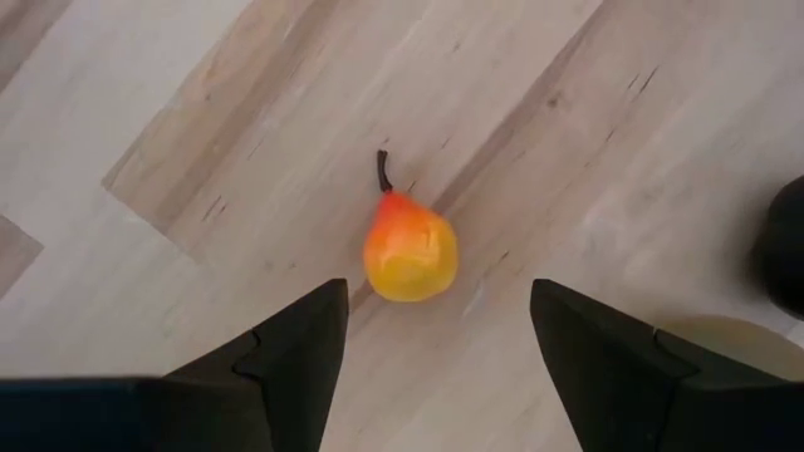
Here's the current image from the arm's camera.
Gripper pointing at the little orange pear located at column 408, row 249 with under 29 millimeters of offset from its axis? Yes.
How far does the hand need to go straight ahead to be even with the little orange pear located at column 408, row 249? 0.015 meters.
